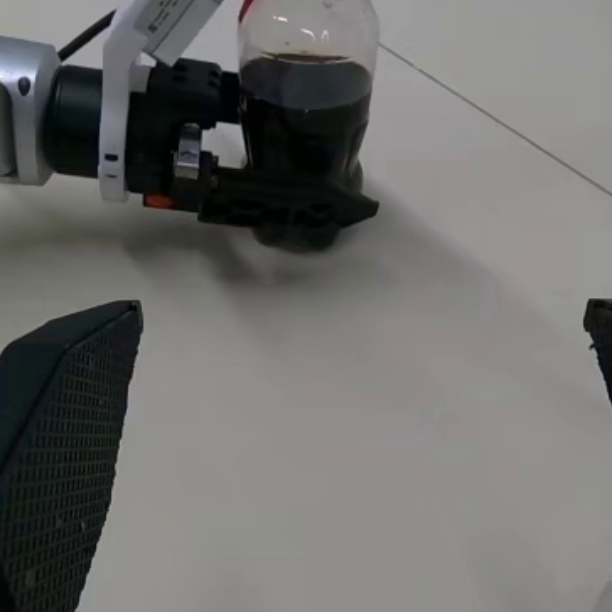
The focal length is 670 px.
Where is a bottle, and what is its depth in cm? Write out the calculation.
Position in the image: (307, 26)
Opposite edges: (242, 16), (377, 32)
Span in pixels = sqrt((377 - 242)^2 + (32 - 16)^2) = 136 px
Physical span: about 5.7 cm
Distance from the camera = focal length * physical span / span in pixels = 670 * 5.7 / 136 = 28.1 cm
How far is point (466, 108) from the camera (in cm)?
45.5
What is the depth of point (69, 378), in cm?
7.5
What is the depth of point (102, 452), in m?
0.085
